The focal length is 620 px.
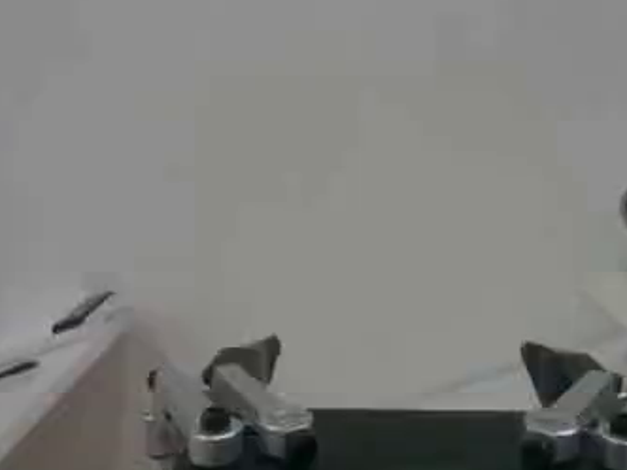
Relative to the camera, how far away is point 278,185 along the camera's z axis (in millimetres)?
666

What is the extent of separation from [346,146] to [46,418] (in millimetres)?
379

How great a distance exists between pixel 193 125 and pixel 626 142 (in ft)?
1.473

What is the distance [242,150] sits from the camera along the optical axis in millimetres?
660

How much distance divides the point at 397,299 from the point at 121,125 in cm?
34.7

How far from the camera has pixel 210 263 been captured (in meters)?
0.697

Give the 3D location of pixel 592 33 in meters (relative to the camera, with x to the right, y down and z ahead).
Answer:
(0.276, -0.200, 0.583)

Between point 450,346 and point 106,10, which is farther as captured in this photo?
point 450,346

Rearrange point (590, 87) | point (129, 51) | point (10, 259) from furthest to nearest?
point (10, 259)
point (129, 51)
point (590, 87)

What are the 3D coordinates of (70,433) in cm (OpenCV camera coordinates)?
(-23.4, 19.2, 64.3)

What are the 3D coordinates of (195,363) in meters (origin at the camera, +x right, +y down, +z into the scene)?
(-0.131, 0.144, 0.729)

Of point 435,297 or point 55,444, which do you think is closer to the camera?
point 55,444

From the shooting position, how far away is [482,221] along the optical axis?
0.651 m

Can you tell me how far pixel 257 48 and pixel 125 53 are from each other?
5.39 inches

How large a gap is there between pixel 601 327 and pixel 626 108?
0.788 feet

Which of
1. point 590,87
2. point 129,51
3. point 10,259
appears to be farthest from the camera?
point 10,259

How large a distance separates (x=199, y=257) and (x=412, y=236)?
0.765 feet

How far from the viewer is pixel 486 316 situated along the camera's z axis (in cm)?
67.9

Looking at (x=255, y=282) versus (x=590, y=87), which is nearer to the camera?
(x=590, y=87)

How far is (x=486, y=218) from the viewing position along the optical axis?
2.130 feet

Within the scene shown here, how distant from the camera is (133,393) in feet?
2.444

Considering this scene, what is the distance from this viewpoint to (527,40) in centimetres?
59.4

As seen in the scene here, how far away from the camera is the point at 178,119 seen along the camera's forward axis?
0.660 m
